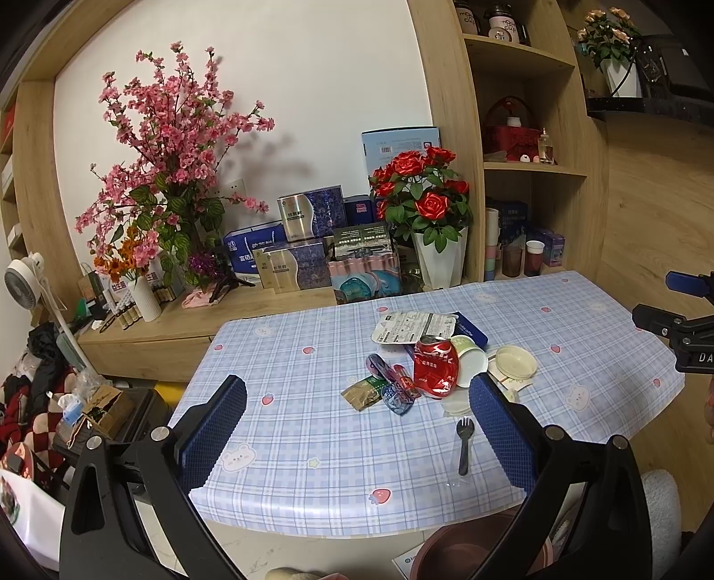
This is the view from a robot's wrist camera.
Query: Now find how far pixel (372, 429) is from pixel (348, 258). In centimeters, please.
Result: 52.7
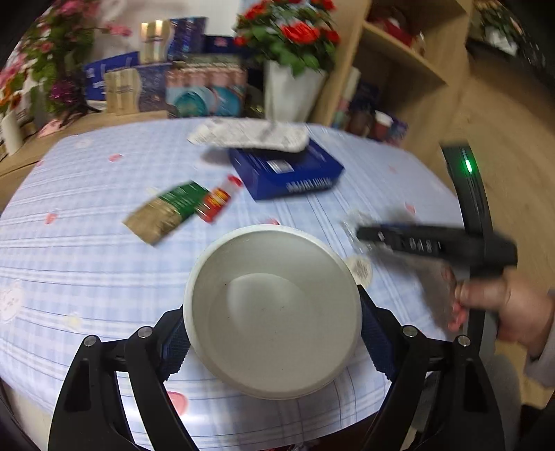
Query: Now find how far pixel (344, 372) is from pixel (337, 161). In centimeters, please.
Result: 28.4
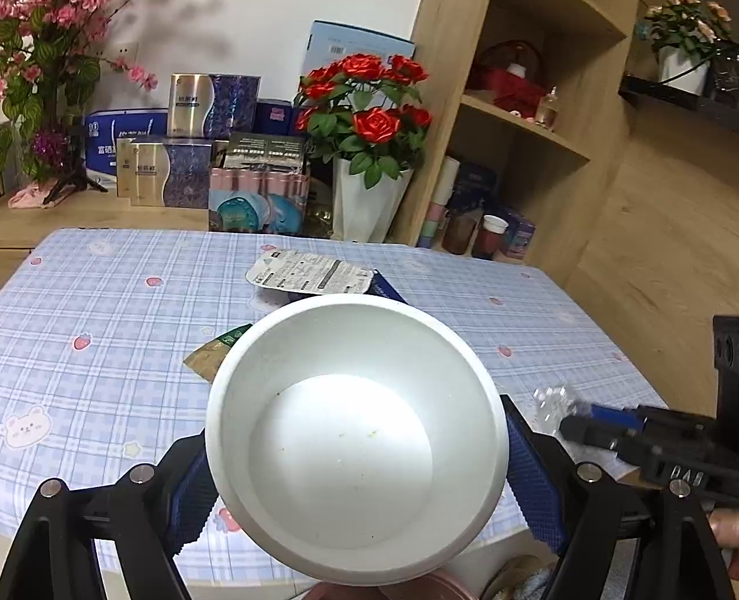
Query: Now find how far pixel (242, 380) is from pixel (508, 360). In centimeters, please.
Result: 50.8
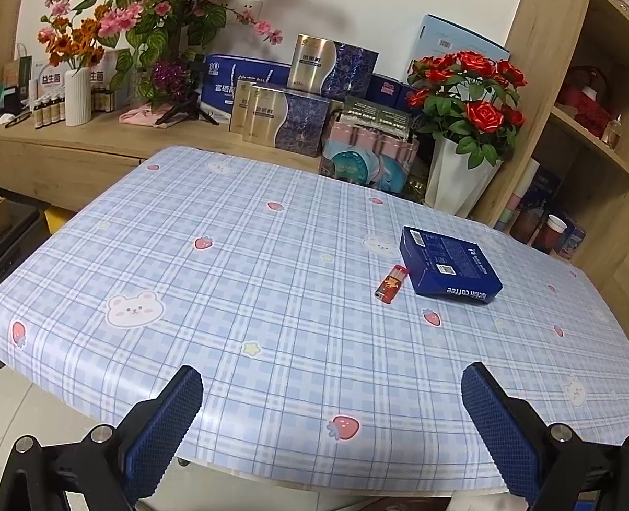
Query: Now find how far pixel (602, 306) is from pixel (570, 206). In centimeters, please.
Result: 42.7
